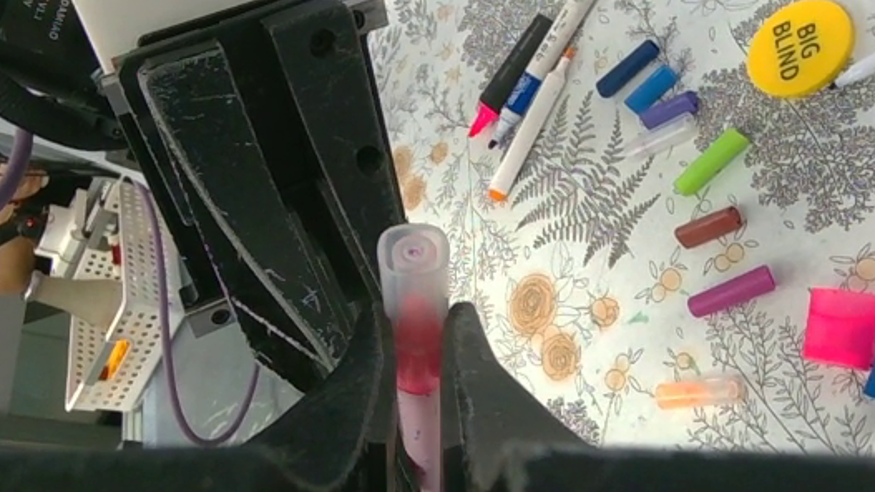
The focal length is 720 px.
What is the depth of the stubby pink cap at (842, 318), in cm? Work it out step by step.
Actual size ≈ 3.0 cm
Edge pixels: (836, 364), (847, 290)
Size in pixels = √((847 − 836)² + (364 − 290)²) = 75 px
Depth = focal length × actual size ÷ size in pixels = 720 × 3.0 ÷ 75 = 28.8 cm
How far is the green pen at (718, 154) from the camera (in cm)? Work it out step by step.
Actual size ≈ 4.1 cm
Edge pixels: (681, 193), (740, 133)
Size in pixels = √((740 − 681)² + (193 − 133)²) = 84 px
Depth = focal length × actual size ÷ size in pixels = 720 × 4.1 ÷ 84 = 35.1 cm
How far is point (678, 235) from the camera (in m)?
0.365
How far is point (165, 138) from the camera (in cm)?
17.8
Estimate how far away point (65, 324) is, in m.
2.737
